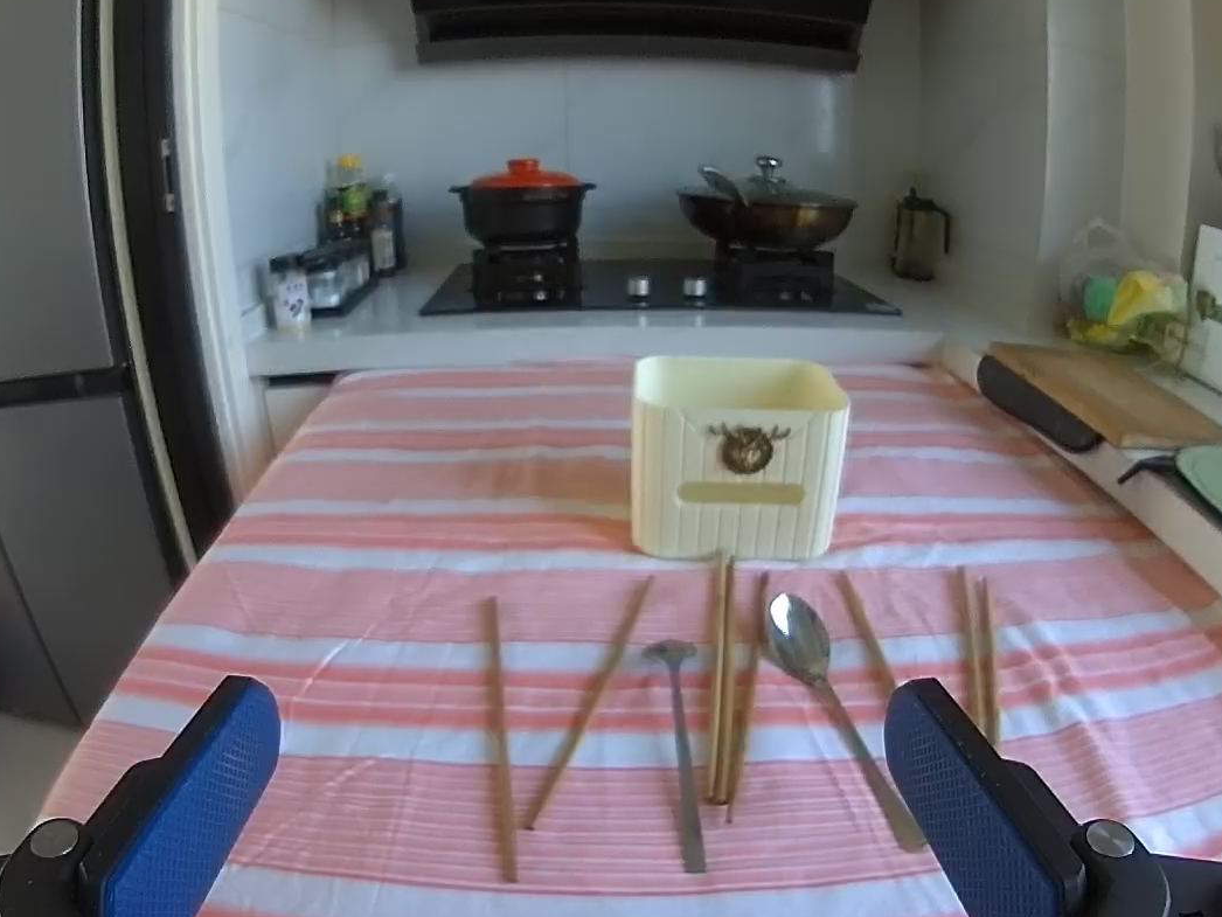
* **the cream utensil box at (737, 445)_width:** 15.7 centimeters
* **the cream utensil box at (737, 445) observed depth:** 50.8 centimeters
* **straight-line distance the wooden chopstick at (620, 640) to the cream utensil box at (737, 445):** 16.1 centimeters
